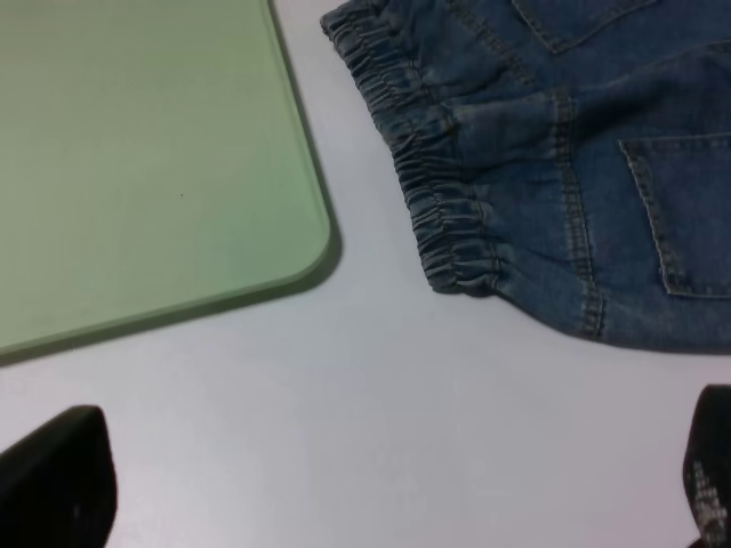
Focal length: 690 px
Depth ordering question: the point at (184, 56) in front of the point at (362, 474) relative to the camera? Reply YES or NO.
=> NO
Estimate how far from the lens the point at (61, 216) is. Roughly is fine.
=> About 43 centimeters
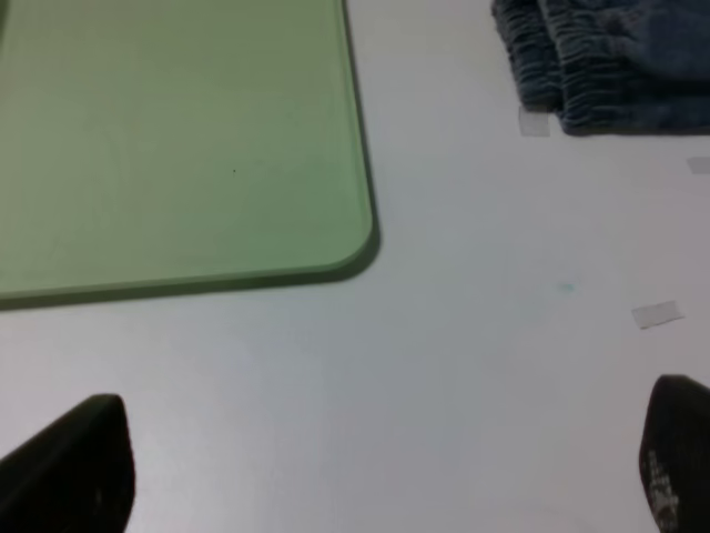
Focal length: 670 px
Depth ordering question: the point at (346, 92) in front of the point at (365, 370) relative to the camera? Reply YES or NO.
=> NO
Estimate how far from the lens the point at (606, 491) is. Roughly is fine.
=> About 34 centimeters
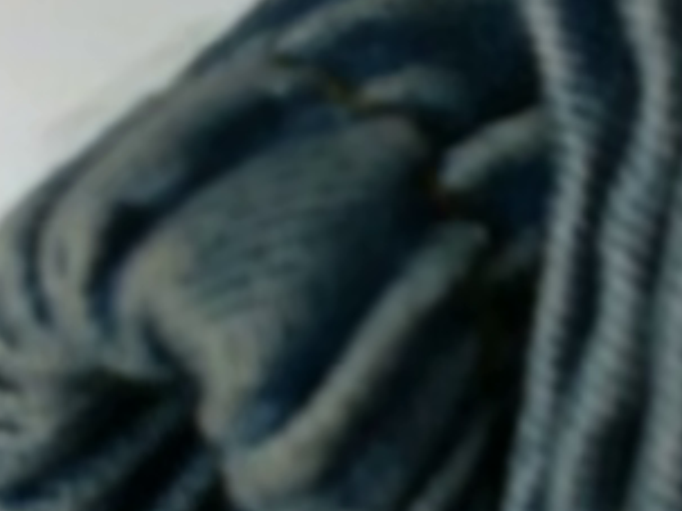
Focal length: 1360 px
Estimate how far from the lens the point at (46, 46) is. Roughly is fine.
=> About 20 centimeters
